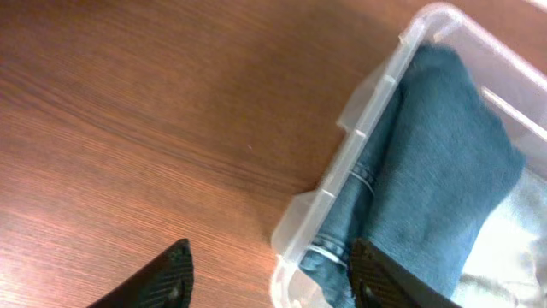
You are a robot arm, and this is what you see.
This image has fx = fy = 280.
Input: After a 10 inches push forward along its pointing axis, is the end effector still shy of the jeans located at (439, 165)?
Output: No.
Input: left or right of the gripper, the jeans located at (439, 165)?
Output: Right.
